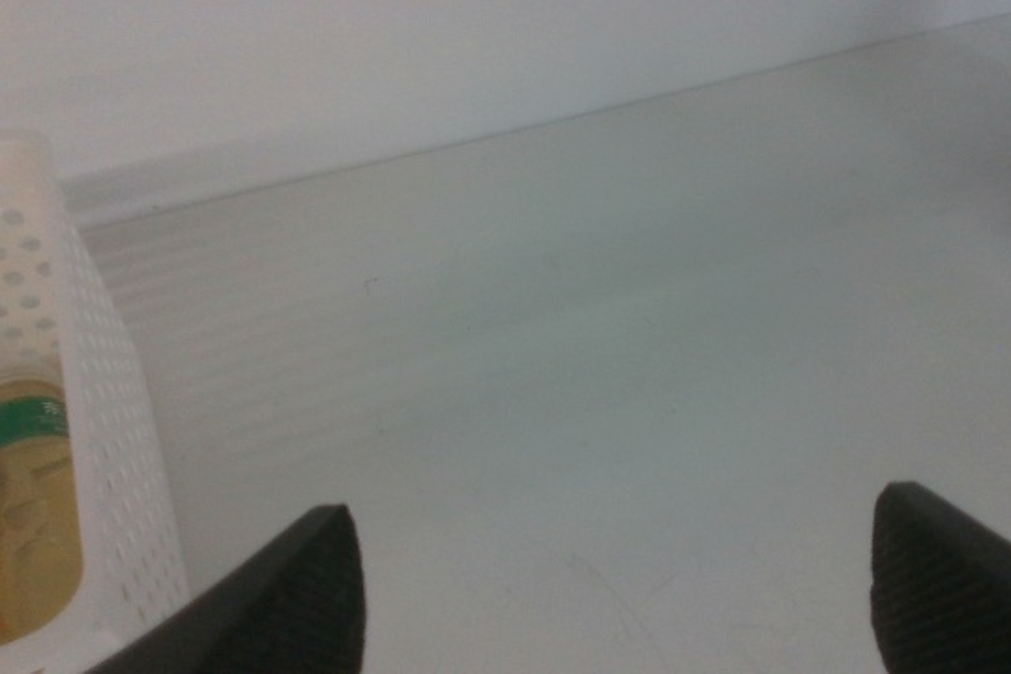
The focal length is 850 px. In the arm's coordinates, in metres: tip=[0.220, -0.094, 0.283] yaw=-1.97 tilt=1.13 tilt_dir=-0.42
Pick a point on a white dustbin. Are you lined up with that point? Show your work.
White dustbin: at (85, 431)
Spot straight below the gripper: below the picture
Gap right in the picture ~ -0.178 m
Gap up in the picture ~ 0.124 m
Picture right, in the arm's axes = (cos(yaw), sin(yaw)) = (cos(-1.97), sin(-1.97)) = (-0.389, -0.921)
Picture up, in the arm's axes = (-sin(yaw), cos(yaw)) = (0.921, -0.389)
Move = gap right * picture right + gap up * picture up = -0.178 * (-0.389, -0.921) + 0.124 * (0.921, -0.389) = (0.183, 0.116) m
Target = tip + move = (0.220, -0.094) + (0.183, 0.116) = (0.403, 0.022) m
Distance to move = sqrt(0.183**2 + 0.116**2) = 0.217 m
Lined up (within 0.02 m)? 0.217 >= 0.02, so no
